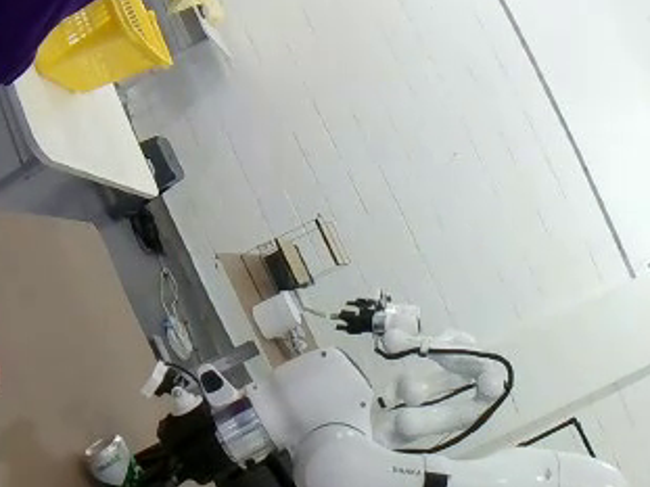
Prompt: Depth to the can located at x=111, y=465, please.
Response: 82.3 cm

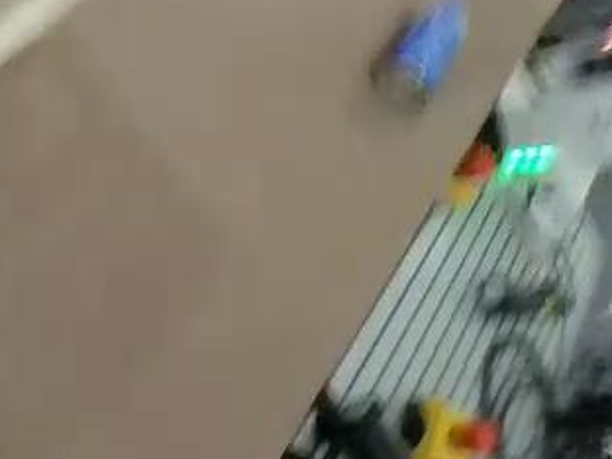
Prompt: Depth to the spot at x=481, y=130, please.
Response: 99.0 cm

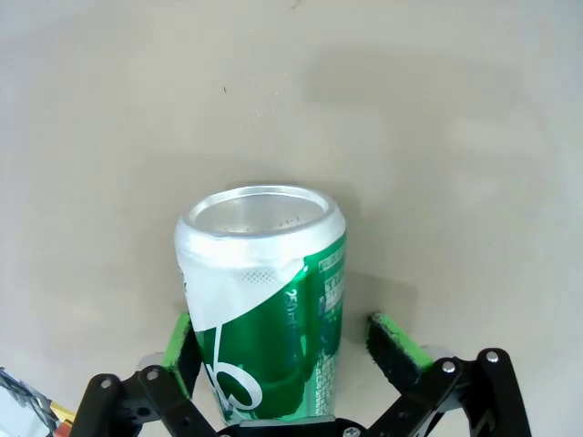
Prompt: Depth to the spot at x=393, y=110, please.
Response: 10.2 cm

